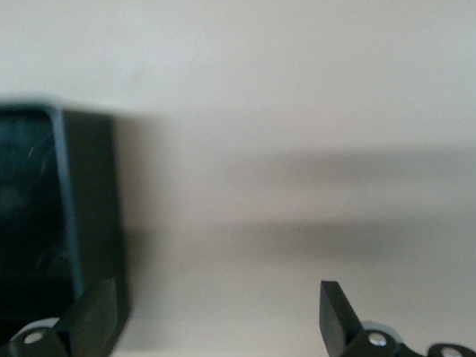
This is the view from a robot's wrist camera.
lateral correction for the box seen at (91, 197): left
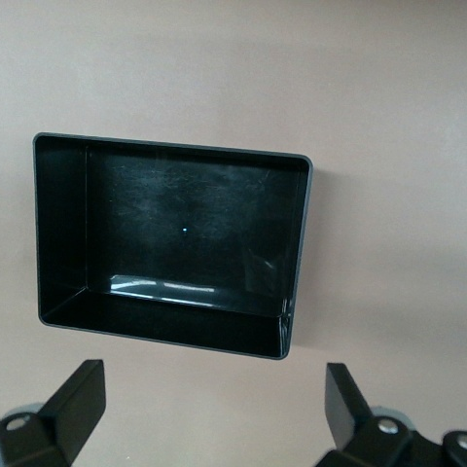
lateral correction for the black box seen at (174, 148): left
